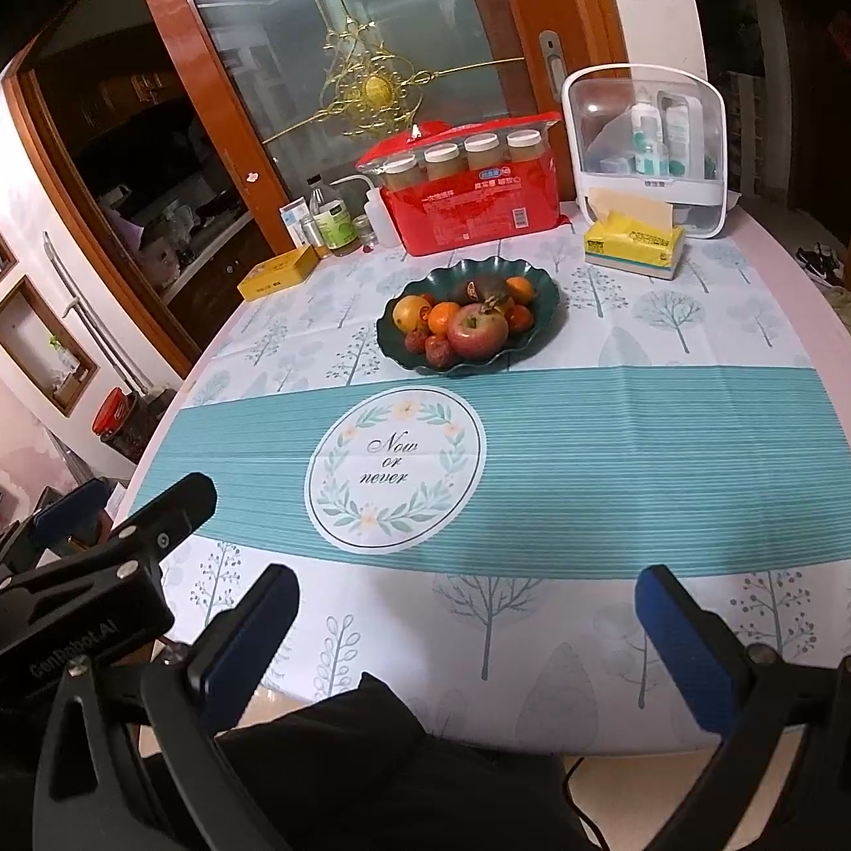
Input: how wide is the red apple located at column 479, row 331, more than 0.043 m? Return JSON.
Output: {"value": true}
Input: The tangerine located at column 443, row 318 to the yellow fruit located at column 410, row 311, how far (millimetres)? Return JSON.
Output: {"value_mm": 46}
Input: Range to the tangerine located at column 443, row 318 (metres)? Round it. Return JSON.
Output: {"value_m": 0.46}
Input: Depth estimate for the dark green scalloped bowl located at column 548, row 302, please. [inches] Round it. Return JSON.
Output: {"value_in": 18}
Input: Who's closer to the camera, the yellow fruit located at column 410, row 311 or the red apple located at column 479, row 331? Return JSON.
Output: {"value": "red apple"}
